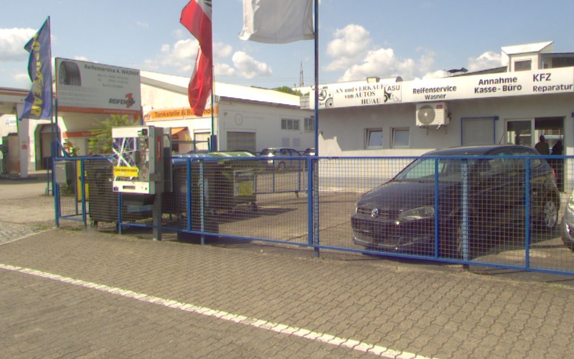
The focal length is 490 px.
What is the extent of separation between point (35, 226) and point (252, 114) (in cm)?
2341

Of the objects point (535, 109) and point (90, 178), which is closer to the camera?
point (90, 178)

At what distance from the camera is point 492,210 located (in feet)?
16.2

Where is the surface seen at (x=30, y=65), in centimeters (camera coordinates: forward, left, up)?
(1822, 910, 396)

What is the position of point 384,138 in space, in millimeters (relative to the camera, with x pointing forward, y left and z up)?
(15771, -3238, 1301)

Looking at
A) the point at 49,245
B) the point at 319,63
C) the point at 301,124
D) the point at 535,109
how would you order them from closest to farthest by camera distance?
the point at 319,63, the point at 49,245, the point at 535,109, the point at 301,124

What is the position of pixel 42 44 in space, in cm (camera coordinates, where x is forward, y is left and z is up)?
(1814, 867, 466)

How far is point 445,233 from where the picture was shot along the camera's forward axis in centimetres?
534

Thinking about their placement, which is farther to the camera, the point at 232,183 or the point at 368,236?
the point at 232,183

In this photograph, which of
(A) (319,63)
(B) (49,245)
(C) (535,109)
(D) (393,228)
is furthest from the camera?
(C) (535,109)

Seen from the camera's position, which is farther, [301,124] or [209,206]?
[301,124]

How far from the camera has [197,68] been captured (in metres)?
13.5

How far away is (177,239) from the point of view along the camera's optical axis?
853 cm

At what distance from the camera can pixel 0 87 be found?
92.6 ft

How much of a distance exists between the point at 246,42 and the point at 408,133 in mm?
10551

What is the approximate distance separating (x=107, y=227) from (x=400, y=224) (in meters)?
6.85

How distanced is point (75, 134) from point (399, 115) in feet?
103

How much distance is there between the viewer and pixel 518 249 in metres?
6.45

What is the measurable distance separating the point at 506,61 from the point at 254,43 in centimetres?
7621

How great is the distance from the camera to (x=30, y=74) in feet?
59.7

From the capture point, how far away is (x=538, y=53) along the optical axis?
68.5 m

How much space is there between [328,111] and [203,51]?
17.7 ft

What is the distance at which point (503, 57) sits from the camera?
73.3 metres
